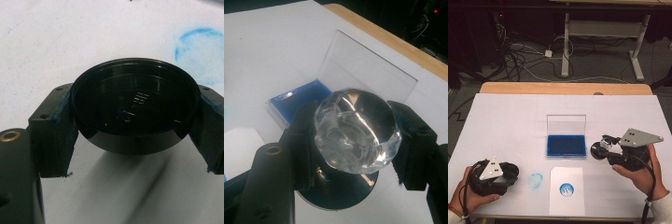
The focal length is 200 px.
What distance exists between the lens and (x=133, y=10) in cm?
16.9

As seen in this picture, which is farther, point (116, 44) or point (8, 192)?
point (116, 44)

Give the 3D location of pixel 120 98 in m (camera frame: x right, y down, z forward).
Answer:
(0.004, -0.007, 0.098)

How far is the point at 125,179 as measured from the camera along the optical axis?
11.6 cm

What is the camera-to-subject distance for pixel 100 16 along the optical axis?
0.17 m

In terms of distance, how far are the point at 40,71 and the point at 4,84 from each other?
30 mm

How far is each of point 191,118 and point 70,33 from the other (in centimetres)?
13.6

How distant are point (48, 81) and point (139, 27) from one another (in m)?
0.08

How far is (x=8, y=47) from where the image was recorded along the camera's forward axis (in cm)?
17.7

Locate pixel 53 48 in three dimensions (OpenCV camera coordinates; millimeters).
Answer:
(-47, -51, 167)

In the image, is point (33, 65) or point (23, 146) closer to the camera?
point (23, 146)

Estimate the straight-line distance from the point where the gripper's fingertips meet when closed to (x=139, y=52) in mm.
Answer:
60

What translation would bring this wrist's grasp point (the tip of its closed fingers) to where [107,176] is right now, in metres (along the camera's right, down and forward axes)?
(-0.012, 0.042, 0.011)

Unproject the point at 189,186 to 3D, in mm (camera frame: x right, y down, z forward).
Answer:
(42, 41, 108)

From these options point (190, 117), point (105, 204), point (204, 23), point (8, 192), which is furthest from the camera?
point (204, 23)

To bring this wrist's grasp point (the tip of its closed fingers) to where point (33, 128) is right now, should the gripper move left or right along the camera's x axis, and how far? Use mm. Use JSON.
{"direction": "left", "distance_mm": 35}

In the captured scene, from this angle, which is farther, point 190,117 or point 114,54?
point 114,54

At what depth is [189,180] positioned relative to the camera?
0.360 ft

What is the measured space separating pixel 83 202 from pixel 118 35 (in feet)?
0.40

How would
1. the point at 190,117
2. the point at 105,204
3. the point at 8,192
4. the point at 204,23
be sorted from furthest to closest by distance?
the point at 204,23 > the point at 105,204 > the point at 190,117 > the point at 8,192

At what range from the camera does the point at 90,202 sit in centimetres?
11.4

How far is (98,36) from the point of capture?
0.538 feet

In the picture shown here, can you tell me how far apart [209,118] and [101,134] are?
4.0 cm

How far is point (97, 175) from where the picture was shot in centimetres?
12.0

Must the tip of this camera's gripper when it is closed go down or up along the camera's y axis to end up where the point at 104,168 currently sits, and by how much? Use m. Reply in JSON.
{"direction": "down", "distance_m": 0.038}

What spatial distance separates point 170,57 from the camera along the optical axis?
0.14 m

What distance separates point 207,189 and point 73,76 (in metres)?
0.12
